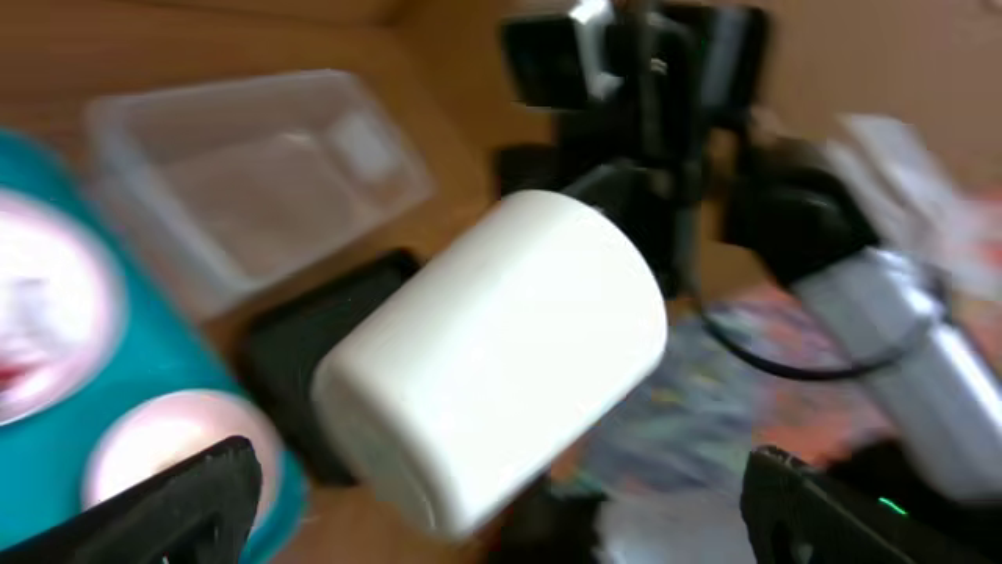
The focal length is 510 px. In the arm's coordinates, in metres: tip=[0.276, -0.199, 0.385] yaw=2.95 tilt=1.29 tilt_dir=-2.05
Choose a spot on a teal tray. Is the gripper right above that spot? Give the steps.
Teal tray: at (165, 362)
Where the gripper would land: below the image
Error right in the image ≈ -0.007 m
Error up in the image ≈ 0.188 m
Image right, in the arm's axes = (cos(yaw), sin(yaw)) = (cos(2.95), sin(2.95)) = (-0.982, 0.190)
Image up, in the arm's axes = (-sin(yaw), cos(yaw)) = (-0.190, -0.982)
Move = error right · image right + error up · image up = -0.007 · (-0.982, 0.190) + 0.188 · (-0.190, -0.982) = (-0.029, -0.186) m
Target = tip + move = (0.276, -0.199) + (-0.029, -0.186) = (0.247, -0.385) m
Length of the move = √((-0.029)² + (-0.186)²) = 0.188 m
Lined up (within 0.02 m)? 0.188 ≥ 0.02, so no
